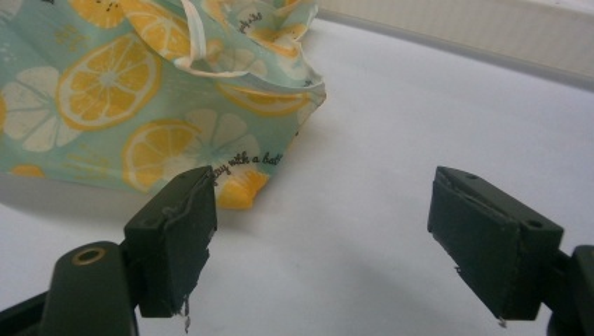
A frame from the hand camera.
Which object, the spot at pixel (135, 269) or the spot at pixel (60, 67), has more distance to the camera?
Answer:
That's the spot at pixel (60, 67).
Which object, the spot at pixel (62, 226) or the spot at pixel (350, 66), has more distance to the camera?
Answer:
That's the spot at pixel (350, 66).
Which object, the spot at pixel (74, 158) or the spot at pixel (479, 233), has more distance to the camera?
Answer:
That's the spot at pixel (74, 158).
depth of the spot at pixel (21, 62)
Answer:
About 129 millimetres.
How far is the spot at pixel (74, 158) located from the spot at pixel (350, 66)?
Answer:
Around 165 millimetres.
